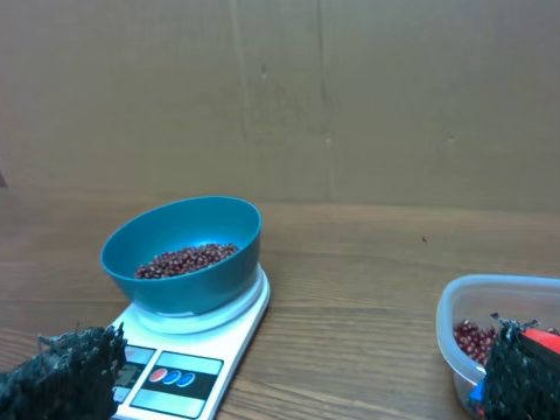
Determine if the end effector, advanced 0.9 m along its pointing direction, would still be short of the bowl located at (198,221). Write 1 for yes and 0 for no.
0
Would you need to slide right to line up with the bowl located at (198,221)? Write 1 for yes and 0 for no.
0
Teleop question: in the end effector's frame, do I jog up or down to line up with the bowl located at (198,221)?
Down.
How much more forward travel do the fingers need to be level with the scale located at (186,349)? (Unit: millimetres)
200 mm.
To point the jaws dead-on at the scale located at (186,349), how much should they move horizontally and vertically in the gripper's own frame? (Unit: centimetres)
Left: 11.8 cm and down: 20.1 cm.
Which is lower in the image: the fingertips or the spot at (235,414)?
The spot at (235,414).
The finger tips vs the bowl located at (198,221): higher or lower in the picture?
Lower.
